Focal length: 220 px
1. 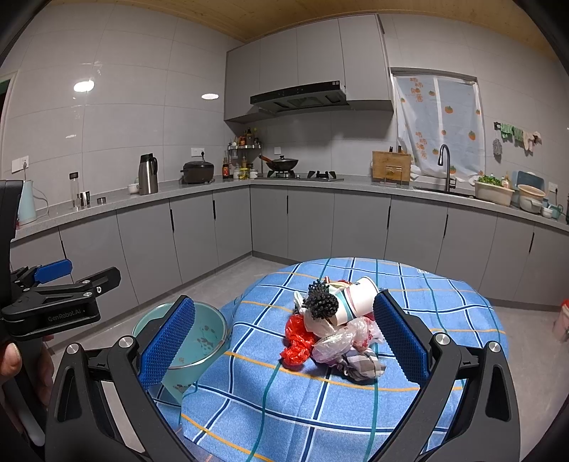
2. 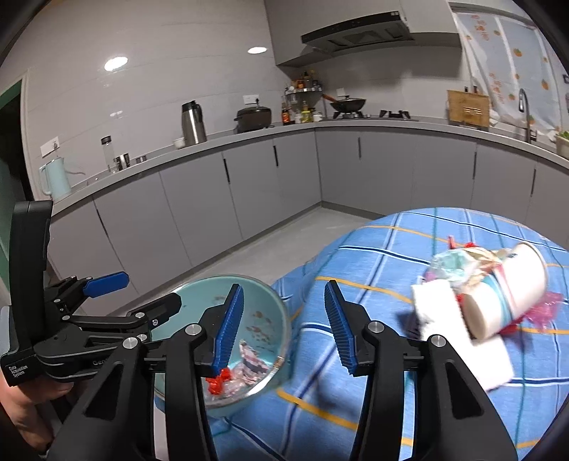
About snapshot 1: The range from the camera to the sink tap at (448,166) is 140 centimetres.
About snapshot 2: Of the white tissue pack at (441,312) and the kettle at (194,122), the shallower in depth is the white tissue pack.
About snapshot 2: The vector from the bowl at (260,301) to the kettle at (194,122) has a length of 110 centimetres.
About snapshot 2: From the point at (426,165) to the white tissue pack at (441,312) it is 132 centimetres.
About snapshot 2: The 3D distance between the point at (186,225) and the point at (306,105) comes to 176 centimetres.
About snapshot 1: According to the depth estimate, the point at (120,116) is 125 centimetres from the camera.
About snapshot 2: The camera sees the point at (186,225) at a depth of 117 centimetres.
